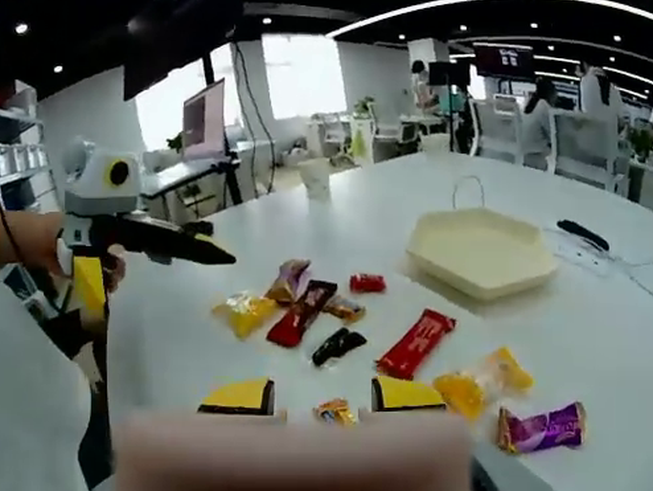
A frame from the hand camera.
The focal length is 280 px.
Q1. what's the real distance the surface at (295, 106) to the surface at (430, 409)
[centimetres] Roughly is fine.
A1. 534 centimetres

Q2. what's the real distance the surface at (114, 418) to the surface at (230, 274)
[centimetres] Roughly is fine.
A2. 26 centimetres

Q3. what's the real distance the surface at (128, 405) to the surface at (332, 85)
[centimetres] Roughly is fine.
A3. 575 centimetres

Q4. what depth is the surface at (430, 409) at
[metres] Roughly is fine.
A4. 0.08 metres

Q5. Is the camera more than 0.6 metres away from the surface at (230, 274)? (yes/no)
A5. no

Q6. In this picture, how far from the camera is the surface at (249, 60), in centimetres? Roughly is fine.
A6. 398 centimetres

